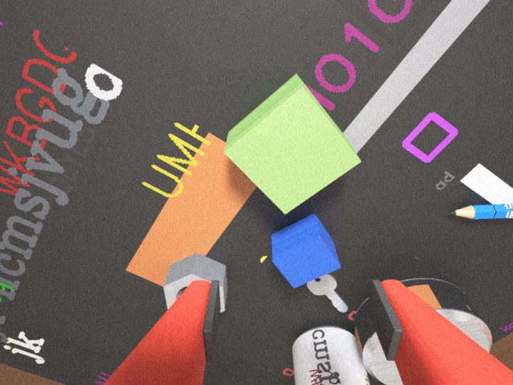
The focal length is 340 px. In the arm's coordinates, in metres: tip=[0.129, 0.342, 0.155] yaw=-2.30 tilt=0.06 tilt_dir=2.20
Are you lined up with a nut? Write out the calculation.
Nut: pixel (193, 271)
Spot straight below the gripper: (282, 184)
Offset right in the picture ≈ -0.053 m
Offset up in the picture ≈ -0.069 m
Picture right, in the arm's axes = (cos(yaw), sin(yaw)) = (cos(-2.30), sin(-2.30)) = (-0.666, -0.746)
Picture up, in the arm's axes = (-sin(yaw), cos(yaw)) = (0.746, -0.666)
Move = offset right * picture right + offset up * picture up = -0.053 * (-0.666, -0.746) + (-0.069) * (0.746, -0.666) = (-0.016, 0.085) m
Goal = tip + move = (0.129, 0.342) + (-0.016, 0.085) = (0.113, 0.427) m
Length of the move = sqrt((-0.016)^2 + 0.085^2) = 0.086 m
Lined up (within 0.02 m)? 0.086 >= 0.02, so no
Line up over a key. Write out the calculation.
Key: pixel (328, 289)
Spot straight below the gripper: (282, 184)
Offset right in the picture ≈ 0.038 m
Offset up in the picture ≈ -0.098 m
Picture right, in the arm's axes = (cos(yaw), sin(yaw)) = (cos(-2.30), sin(-2.30)) = (-0.666, -0.746)
Picture up, in the arm's axes = (-sin(yaw), cos(yaw)) = (0.746, -0.666)
Move = offset right * picture right + offset up * picture up = 0.038 * (-0.666, -0.746) + (-0.098) * (0.746, -0.666) = (-0.098, 0.037) m
Goal = tip + move = (0.129, 0.342) + (-0.098, 0.037) = (0.031, 0.379) m
Length of the move = sqrt((-0.098)^2 + 0.037^2) = 0.105 m
Lined up before moving (within 0.02 m)? 0.105 >= 0.02, so no
